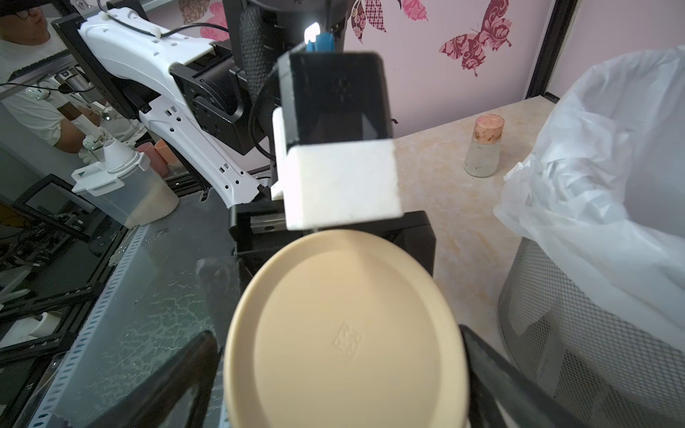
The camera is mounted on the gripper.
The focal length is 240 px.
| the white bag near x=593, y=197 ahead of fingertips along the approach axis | 0.060 m |
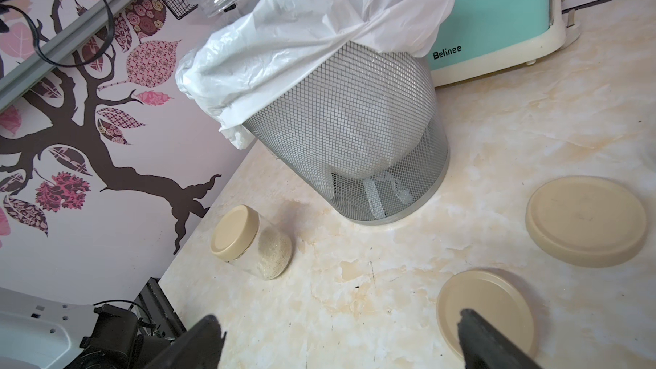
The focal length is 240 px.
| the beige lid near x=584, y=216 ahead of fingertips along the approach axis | 0.134 m |
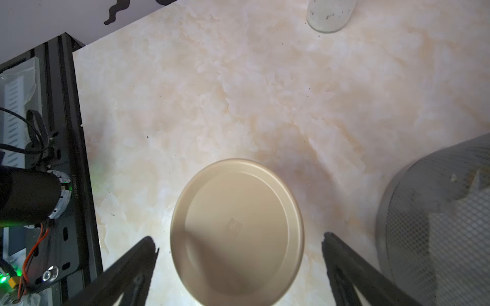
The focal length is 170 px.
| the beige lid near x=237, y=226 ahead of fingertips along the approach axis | 0.007 m |
